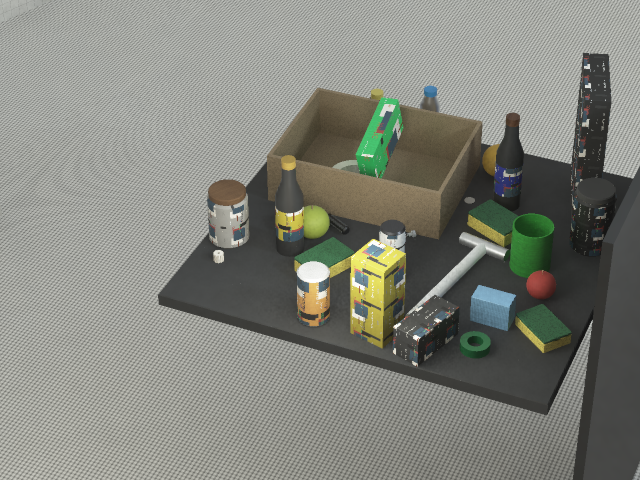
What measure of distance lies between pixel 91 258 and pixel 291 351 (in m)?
0.705

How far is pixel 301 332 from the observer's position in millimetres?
3277

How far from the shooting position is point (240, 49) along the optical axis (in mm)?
5575

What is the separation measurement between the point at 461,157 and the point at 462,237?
0.187 m

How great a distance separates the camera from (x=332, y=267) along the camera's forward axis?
3.400 meters

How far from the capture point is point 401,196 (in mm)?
3489

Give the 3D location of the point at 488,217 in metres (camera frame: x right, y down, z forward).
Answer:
(0.364, -0.049, 3.519)

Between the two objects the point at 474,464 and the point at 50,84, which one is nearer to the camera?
the point at 474,464

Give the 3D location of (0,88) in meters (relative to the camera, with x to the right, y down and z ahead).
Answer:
(-1.055, -0.500, 5.384)

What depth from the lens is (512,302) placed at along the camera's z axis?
3.251 metres

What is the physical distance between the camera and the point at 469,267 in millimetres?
3417

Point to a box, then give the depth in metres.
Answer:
(426,330), 3.171 metres

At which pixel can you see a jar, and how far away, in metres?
(592,215), 3.396 metres

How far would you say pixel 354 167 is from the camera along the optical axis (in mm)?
3660

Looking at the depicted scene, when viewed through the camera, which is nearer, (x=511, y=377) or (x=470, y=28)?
(x=511, y=377)

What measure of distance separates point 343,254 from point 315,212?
12.6 cm

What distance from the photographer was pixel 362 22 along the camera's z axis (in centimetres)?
571.6

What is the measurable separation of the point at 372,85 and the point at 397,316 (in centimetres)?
225.0

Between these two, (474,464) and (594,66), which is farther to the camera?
(474,464)
